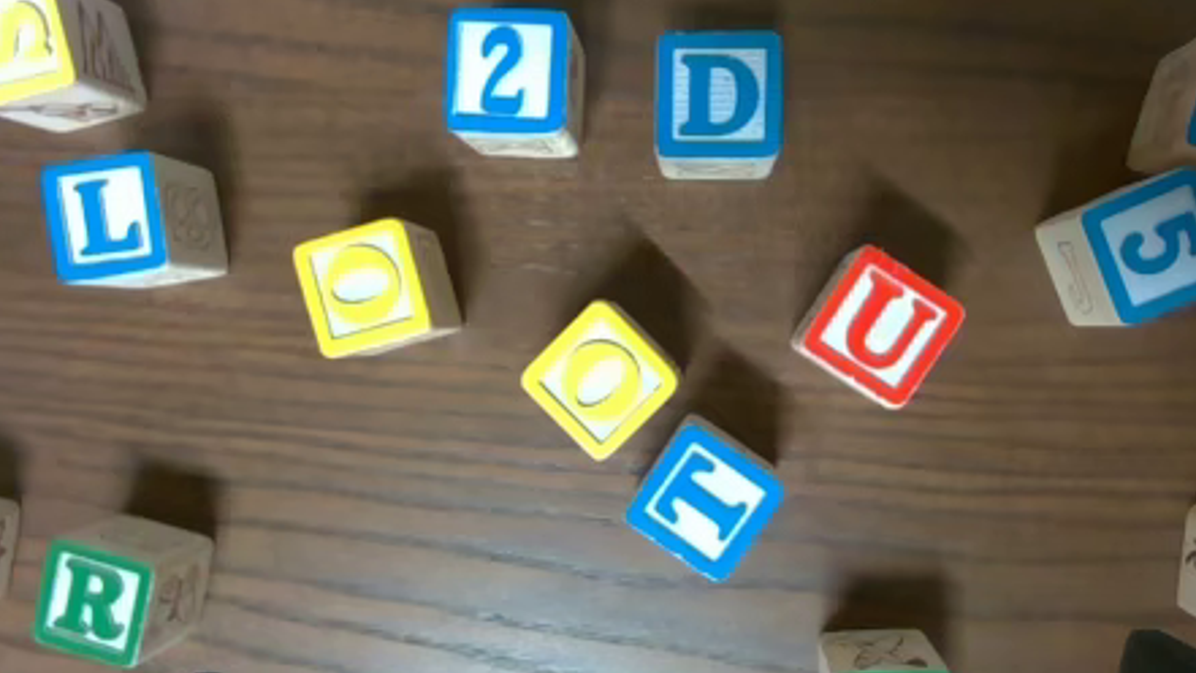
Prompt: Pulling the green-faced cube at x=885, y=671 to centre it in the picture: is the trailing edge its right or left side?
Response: right

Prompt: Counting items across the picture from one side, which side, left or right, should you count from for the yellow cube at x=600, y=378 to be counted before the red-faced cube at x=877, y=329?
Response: left

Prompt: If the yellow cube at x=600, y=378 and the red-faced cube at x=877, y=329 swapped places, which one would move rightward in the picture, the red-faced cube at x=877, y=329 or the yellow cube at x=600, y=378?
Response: the yellow cube

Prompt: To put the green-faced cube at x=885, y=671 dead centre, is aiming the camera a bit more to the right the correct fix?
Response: yes

